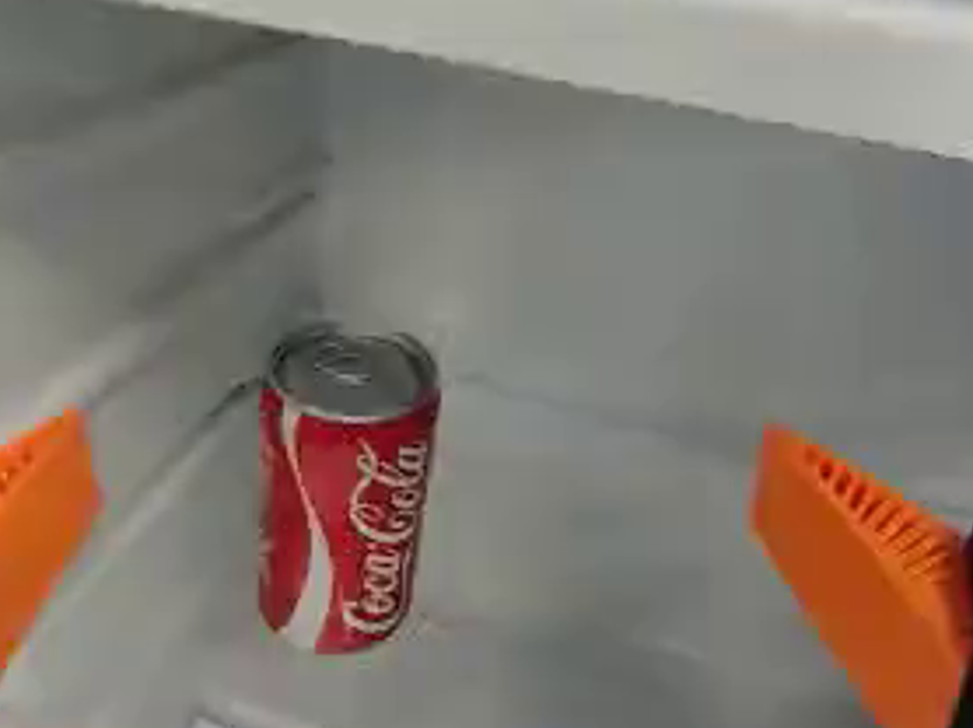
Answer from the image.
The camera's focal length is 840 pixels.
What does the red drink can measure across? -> ~5.2 cm
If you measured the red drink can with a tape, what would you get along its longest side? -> ~11.1 cm
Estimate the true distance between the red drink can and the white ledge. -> ~20.9 cm
